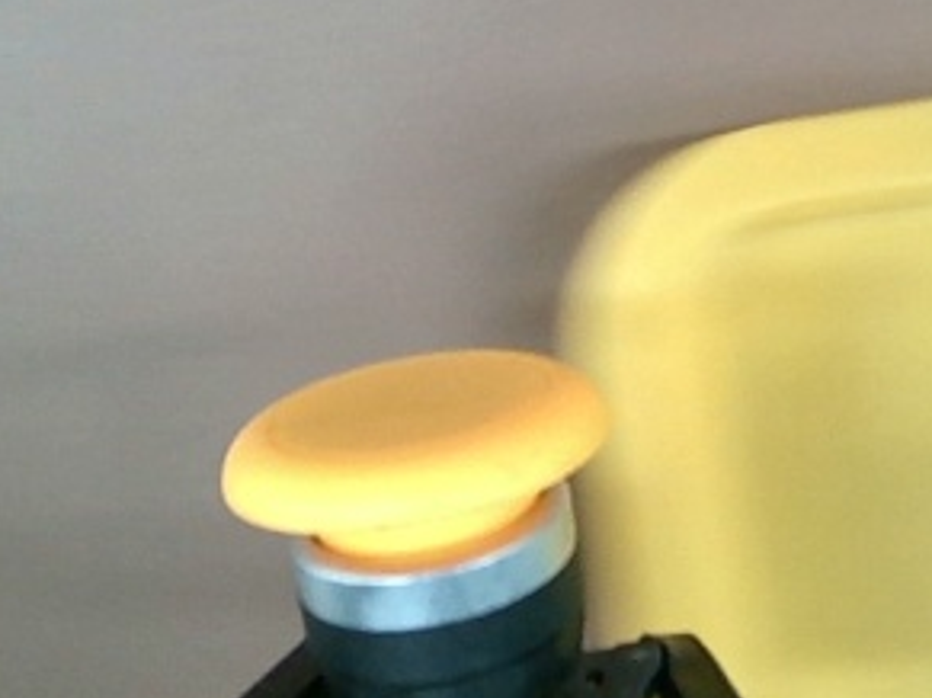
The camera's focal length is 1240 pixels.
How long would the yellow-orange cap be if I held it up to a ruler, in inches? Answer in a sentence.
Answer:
That's around 1.5 inches.
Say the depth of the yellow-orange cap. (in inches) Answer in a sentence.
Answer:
I'd say 4.6 inches.
